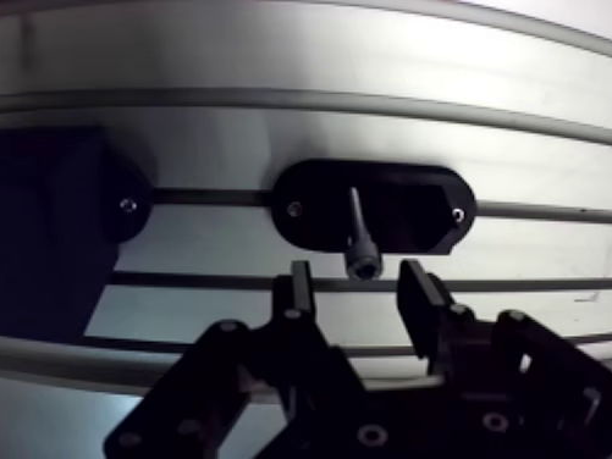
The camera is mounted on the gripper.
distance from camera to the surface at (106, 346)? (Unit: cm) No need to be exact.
Around 27 cm
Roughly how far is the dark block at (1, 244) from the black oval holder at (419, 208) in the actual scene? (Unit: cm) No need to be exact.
Around 19 cm
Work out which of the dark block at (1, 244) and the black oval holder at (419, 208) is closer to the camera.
The dark block
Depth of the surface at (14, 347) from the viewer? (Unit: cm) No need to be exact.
Around 27 cm
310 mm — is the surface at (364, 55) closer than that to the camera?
Yes
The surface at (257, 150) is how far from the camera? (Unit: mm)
Around 217 mm
